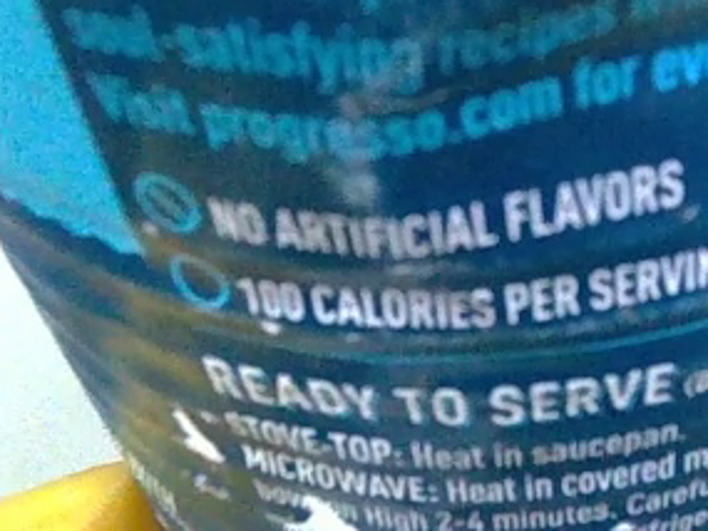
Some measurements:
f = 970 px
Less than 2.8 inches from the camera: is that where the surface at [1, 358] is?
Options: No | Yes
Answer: No
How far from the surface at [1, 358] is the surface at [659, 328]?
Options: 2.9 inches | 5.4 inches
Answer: 5.4 inches
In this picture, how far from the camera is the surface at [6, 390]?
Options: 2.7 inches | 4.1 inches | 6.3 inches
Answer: 6.3 inches
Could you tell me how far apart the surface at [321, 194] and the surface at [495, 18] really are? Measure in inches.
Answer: 0.5 inches.
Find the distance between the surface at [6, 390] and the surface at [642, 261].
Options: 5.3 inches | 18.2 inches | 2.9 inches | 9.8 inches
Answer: 5.3 inches
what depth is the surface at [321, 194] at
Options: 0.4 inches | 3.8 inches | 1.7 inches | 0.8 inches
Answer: 1.7 inches
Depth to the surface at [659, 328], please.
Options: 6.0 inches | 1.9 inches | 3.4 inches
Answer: 1.9 inches
